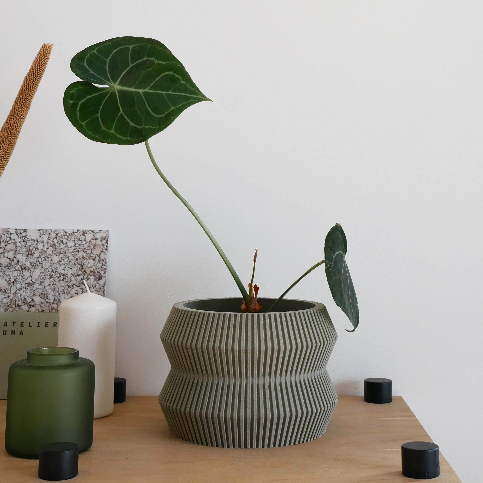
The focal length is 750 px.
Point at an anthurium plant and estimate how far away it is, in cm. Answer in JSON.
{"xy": [146, 109], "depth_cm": 72.7}
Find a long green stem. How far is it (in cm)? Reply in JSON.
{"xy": [202, 226], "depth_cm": 75.4}
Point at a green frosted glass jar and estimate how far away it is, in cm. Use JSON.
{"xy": [49, 401], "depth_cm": 68.4}
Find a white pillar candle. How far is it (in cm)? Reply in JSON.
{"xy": [92, 341], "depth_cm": 80.8}
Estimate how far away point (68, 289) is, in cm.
91.5
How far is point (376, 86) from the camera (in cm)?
93.2
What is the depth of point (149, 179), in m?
0.932
